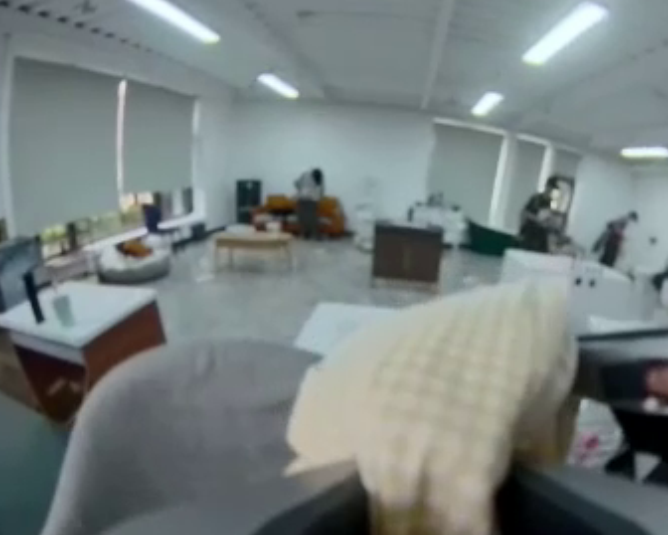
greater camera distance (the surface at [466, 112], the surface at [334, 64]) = surface at [466, 112]
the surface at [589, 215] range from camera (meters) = 4.4
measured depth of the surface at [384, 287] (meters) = 3.4
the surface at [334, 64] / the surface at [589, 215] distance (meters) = 5.2
